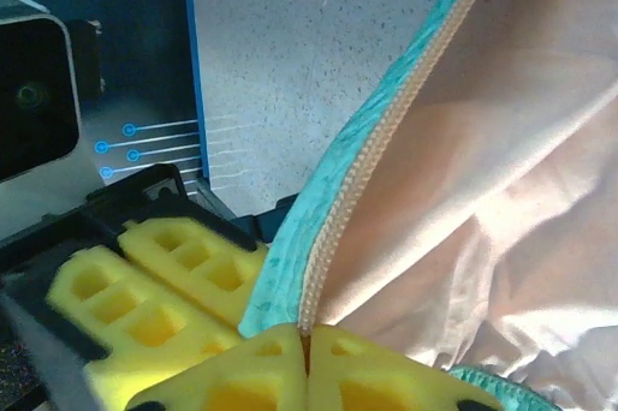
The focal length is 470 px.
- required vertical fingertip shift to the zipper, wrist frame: up by 35 millimetres
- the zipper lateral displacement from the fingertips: right by 9 millimetres
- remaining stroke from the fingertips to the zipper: 9 millimetres
